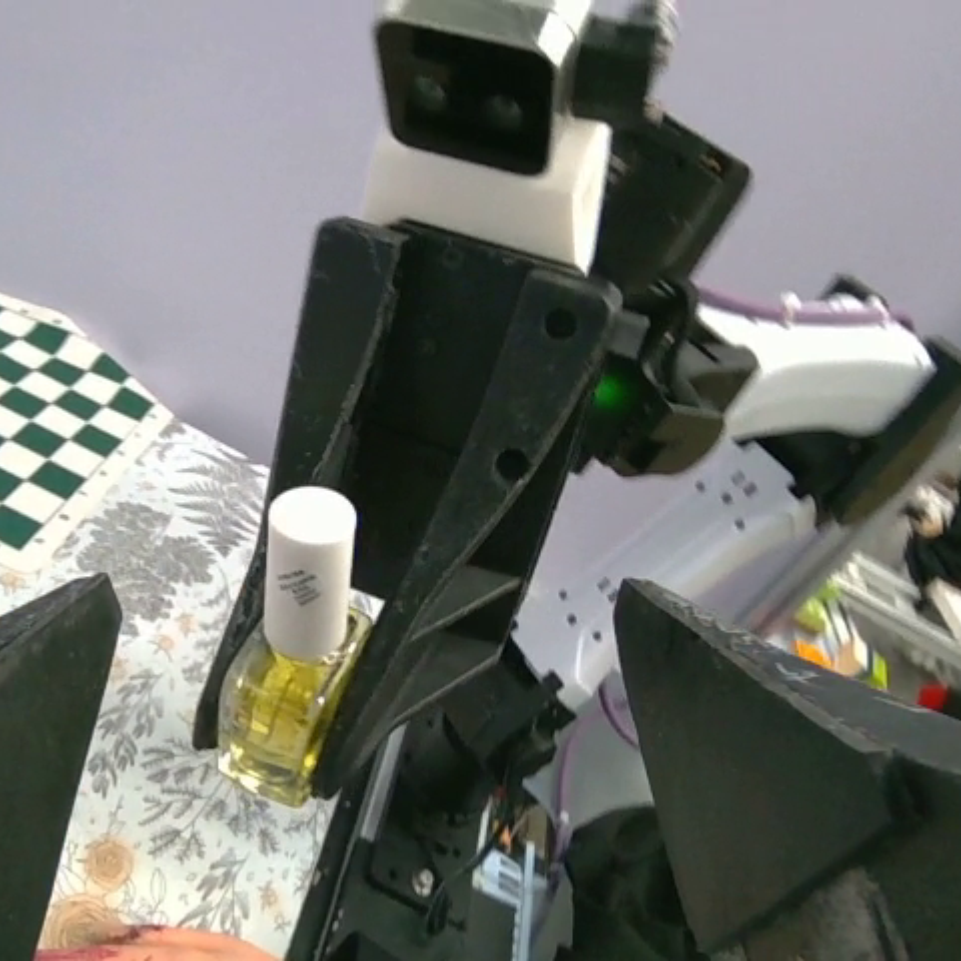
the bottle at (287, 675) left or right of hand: Left.
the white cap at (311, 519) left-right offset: Left 0.008 m.
